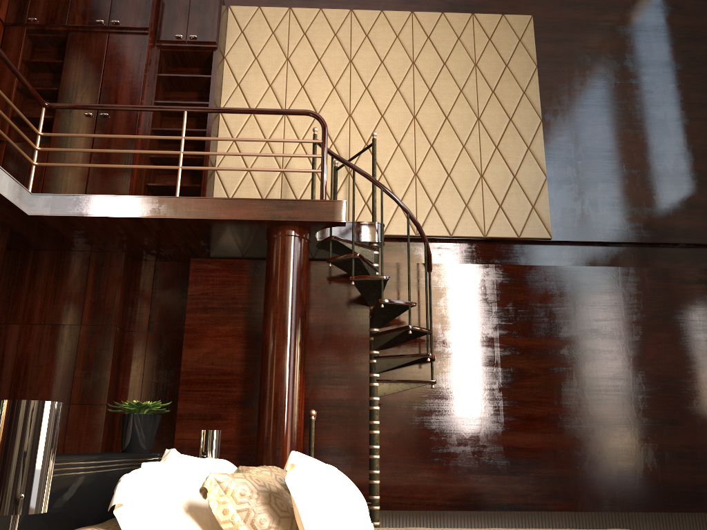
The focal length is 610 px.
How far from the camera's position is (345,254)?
4.34 metres

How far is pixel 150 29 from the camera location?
5412mm

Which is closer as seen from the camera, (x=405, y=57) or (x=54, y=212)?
(x=54, y=212)

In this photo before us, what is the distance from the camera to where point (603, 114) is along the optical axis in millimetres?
5837

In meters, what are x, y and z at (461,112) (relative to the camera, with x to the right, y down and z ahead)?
(1.02, -1.43, 5.75)

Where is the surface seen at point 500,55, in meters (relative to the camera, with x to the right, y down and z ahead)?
(1.43, -2.04, 5.97)

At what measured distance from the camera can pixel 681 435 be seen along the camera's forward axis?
4.42 m

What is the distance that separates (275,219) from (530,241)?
8.08 feet

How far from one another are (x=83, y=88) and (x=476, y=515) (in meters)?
4.76

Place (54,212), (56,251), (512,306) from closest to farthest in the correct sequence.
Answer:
(54,212), (512,306), (56,251)

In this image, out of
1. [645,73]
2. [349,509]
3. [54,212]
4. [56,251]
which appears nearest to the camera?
[349,509]

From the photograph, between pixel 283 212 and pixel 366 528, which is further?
pixel 283 212

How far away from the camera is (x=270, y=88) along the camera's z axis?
5.76 meters

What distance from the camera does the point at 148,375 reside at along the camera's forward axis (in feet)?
16.3

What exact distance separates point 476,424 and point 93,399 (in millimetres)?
2875

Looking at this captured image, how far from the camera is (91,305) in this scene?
16.0 feet

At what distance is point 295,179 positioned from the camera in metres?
5.50

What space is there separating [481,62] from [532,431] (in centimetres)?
351

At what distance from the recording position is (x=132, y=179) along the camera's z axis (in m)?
5.01

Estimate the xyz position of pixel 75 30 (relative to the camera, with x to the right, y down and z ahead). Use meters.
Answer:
(-2.42, -2.05, 5.34)

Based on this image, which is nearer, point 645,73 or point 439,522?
point 439,522

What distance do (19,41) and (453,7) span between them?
158 inches

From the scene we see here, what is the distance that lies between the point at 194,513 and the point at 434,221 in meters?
4.25
